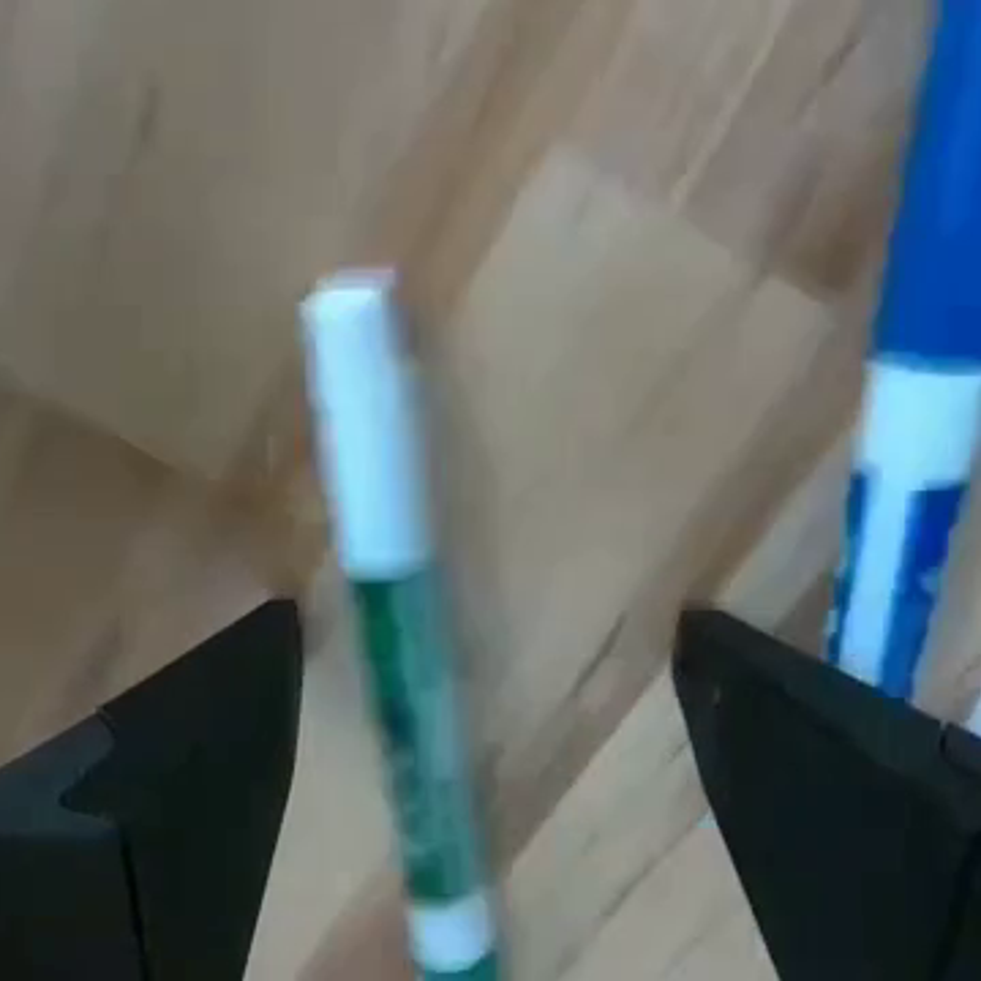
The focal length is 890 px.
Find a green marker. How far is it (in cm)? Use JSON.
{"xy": [382, 628], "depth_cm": 9.5}
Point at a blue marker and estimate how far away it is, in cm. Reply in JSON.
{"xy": [938, 355], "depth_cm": 7.7}
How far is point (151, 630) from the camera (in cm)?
10.4
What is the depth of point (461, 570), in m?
0.099
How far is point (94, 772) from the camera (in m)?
0.063
